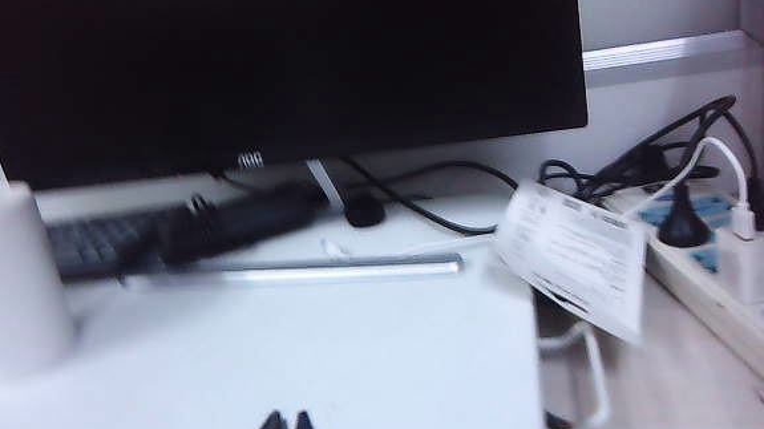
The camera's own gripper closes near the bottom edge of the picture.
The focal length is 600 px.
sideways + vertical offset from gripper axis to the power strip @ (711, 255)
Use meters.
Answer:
right 0.264 meters, down 0.187 meters
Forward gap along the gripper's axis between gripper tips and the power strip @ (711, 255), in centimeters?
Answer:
about 28.8 centimeters
